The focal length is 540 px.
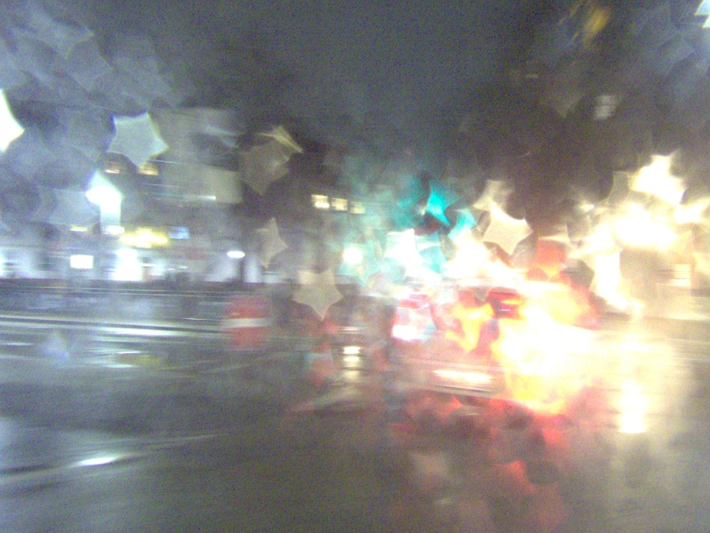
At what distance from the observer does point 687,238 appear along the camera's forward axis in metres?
22.7

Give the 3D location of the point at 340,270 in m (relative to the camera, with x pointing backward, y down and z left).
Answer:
(-54.51, 0.40, 1.41)

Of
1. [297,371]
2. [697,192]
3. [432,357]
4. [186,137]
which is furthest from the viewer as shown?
[697,192]

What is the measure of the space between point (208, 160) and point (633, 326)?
58.6 ft

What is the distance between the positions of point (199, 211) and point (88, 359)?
15.0 feet

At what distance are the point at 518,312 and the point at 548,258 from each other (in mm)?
29684

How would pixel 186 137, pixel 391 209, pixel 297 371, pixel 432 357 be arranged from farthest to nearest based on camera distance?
pixel 391 209, pixel 297 371, pixel 186 137, pixel 432 357

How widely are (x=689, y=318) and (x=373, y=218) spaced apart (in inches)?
641

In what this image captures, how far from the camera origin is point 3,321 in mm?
16819

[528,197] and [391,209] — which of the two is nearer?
[391,209]

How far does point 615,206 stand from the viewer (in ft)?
90.6

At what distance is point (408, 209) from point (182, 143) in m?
7.89

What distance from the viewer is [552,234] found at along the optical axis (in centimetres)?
3232

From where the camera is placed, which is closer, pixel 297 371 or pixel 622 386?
pixel 622 386

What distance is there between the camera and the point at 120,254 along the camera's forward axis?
53889 millimetres

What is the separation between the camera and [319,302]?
980 inches

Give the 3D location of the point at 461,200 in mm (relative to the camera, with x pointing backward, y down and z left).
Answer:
(-31346, -3677, -6192)

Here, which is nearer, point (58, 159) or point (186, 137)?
point (186, 137)

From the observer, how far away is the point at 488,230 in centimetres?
3088

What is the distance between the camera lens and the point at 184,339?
6572 millimetres

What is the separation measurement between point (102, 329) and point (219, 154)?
10.5 meters

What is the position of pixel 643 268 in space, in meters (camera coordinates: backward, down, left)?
(-25.37, 0.09, -13.76)

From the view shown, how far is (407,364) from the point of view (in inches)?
195
